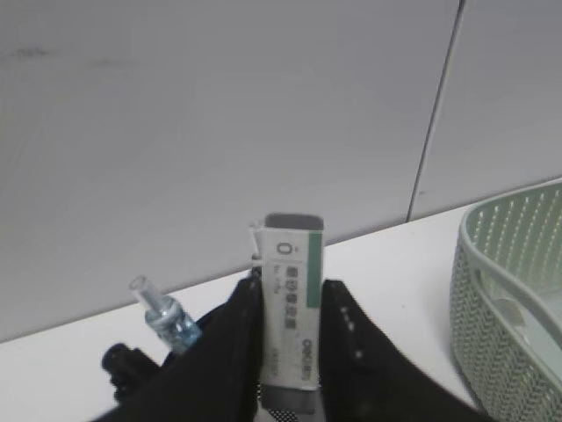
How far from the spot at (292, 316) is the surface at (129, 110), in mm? 159 mm
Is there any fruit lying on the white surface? No, there is no fruit to be seen on the white surface.
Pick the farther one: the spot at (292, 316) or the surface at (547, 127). the surface at (547, 127)
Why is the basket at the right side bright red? The basket isn't red; it's a pale green.
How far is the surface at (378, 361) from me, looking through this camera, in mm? 78 mm
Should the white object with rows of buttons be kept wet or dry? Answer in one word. Dry
